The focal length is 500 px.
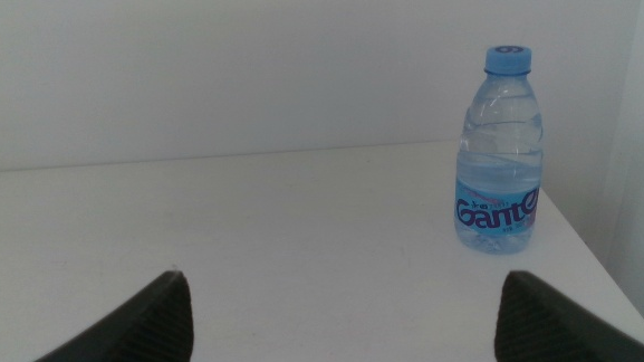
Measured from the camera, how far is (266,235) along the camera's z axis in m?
0.46

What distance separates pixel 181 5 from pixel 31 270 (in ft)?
0.99

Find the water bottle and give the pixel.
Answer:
[497,151]

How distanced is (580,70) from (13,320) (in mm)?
611

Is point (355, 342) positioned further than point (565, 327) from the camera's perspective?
Yes

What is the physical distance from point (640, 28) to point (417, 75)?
23.8 centimetres

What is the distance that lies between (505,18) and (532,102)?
0.697 feet

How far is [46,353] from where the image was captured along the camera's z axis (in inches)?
13.65

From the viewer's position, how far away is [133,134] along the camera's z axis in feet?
1.99

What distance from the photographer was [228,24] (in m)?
0.55

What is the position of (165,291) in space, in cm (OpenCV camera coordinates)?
(-3.2, 2.2, 10.3)

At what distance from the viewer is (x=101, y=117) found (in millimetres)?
595

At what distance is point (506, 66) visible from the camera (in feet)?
1.20

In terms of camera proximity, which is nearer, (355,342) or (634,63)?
(355,342)

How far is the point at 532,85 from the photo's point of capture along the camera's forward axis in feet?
1.94

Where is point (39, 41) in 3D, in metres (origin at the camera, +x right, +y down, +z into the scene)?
(-0.311, -0.153, 0.550)

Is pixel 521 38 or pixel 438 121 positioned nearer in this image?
pixel 521 38

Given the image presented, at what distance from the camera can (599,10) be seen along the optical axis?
552mm
